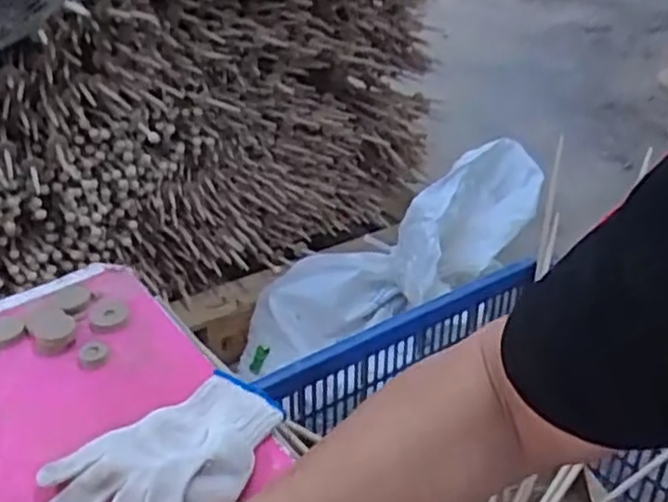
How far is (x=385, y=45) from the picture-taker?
1.640 metres

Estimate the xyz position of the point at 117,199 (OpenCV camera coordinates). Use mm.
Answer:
(-416, -99, 1384)

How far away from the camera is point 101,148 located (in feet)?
4.406

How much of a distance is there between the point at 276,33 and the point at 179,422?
106.5cm

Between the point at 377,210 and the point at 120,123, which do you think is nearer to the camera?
the point at 120,123

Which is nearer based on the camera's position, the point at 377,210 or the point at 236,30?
the point at 236,30

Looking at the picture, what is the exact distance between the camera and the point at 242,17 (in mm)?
1394

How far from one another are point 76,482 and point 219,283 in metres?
1.066

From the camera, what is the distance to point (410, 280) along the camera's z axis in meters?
1.327

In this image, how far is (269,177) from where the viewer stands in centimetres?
154.9

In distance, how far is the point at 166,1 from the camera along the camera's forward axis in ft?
4.436

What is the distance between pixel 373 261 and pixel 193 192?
395 mm

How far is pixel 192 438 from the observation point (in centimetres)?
52.9

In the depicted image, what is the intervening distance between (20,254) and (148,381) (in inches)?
32.98

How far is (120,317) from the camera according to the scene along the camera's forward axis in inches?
25.78

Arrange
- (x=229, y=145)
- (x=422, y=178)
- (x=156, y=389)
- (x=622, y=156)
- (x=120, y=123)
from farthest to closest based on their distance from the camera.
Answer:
1. (x=622, y=156)
2. (x=422, y=178)
3. (x=229, y=145)
4. (x=120, y=123)
5. (x=156, y=389)

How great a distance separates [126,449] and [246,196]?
3.449 feet

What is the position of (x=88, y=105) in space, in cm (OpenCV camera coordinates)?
(-44.9, -26.6, 131.0)

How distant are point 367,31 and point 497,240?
567 millimetres

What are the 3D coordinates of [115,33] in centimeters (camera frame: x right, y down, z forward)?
(-39.2, -38.9, 128.5)

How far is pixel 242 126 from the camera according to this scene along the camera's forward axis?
1493mm

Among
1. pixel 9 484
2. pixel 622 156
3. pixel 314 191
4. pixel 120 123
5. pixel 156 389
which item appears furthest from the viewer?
pixel 622 156

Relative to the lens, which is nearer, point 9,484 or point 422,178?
point 9,484
